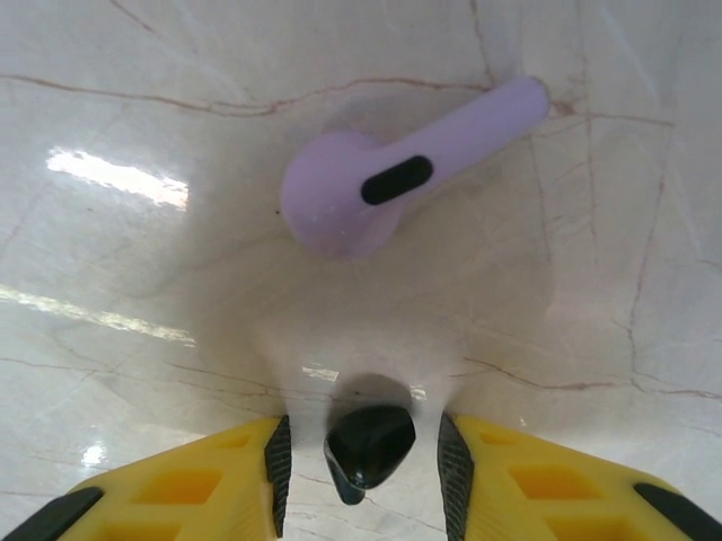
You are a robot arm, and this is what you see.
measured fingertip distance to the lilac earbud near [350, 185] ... 64 millimetres.
